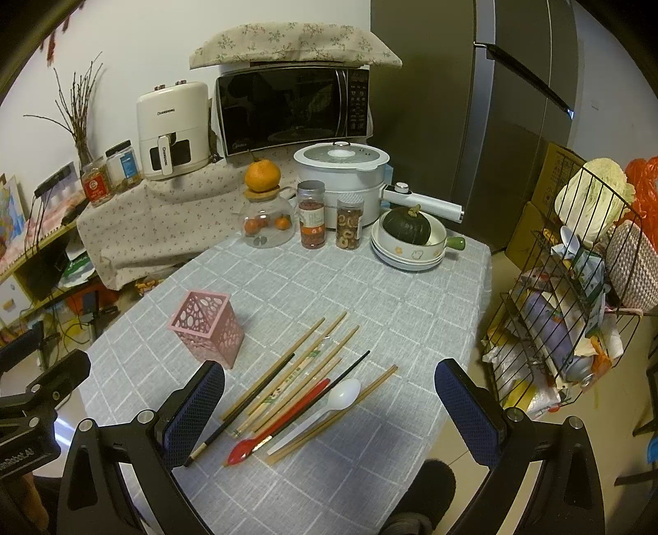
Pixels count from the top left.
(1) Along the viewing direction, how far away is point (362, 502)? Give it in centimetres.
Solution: 23.0cm.
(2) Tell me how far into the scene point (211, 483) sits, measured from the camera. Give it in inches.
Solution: 9.3in.
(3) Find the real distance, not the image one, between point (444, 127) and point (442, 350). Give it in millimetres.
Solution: 669mm.
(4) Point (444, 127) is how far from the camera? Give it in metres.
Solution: 0.612m.
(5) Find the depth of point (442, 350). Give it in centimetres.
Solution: 38.9cm.
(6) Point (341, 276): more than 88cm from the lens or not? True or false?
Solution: False.
